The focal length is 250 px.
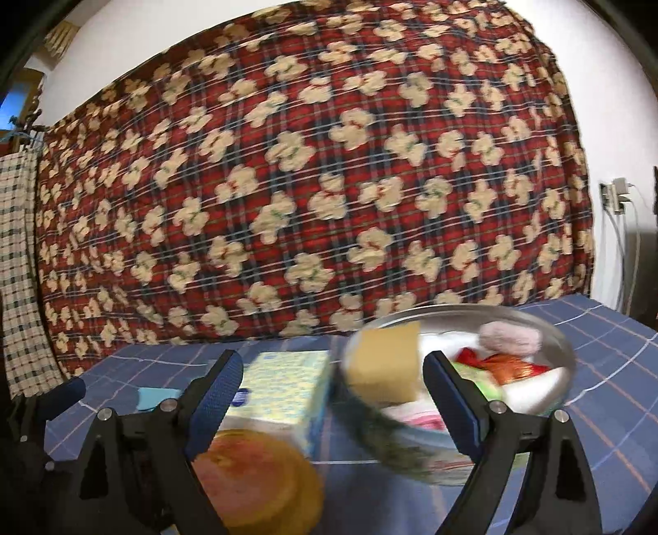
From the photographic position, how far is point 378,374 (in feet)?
0.614

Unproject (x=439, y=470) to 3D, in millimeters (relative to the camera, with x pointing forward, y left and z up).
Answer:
(135, -79, -137)

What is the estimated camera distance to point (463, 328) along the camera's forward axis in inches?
14.08

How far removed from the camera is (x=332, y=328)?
465 mm

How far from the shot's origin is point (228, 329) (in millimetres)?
461

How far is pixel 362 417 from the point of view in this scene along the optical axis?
18.3 cm

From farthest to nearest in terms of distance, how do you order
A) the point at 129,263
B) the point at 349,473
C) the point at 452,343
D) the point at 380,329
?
1. the point at 129,263
2. the point at 452,343
3. the point at 380,329
4. the point at 349,473

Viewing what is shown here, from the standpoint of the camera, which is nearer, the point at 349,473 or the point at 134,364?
the point at 349,473

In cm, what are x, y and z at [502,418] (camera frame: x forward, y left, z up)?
(6.0, -5.6, -4.4)

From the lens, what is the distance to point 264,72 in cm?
35.7

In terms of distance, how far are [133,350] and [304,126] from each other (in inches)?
24.11

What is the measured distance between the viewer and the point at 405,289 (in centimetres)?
45.1

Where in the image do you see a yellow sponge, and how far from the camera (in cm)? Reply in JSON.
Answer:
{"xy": [385, 368], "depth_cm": 18.7}

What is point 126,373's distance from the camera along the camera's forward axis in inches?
13.58

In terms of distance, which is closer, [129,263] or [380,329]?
[380,329]

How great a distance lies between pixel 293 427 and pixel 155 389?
0.829 feet

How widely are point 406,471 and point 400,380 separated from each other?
0.080 metres

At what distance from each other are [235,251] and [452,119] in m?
0.475
